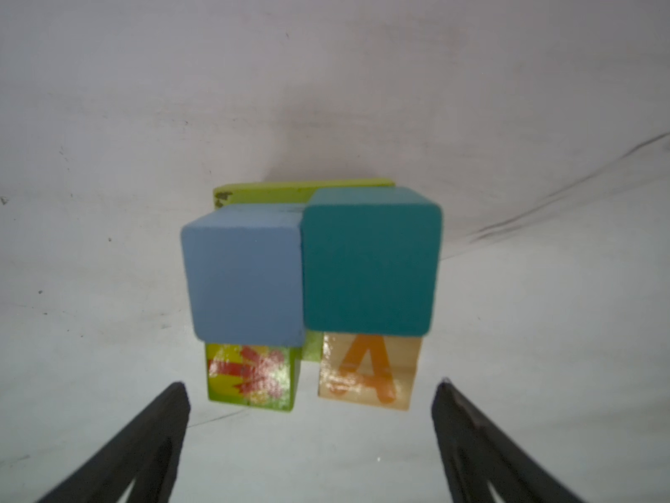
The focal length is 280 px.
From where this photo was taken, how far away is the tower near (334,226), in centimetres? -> 6.2 cm, roughly.
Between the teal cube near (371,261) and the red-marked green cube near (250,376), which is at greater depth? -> The red-marked green cube sits farther back.
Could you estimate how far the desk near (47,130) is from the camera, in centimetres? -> It's about 12.6 cm away.
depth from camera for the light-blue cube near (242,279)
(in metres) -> The light-blue cube near (242,279) sits about 0.066 m away.
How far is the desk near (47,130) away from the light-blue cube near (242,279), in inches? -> About 6.0 in.
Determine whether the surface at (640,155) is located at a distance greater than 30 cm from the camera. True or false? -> False.
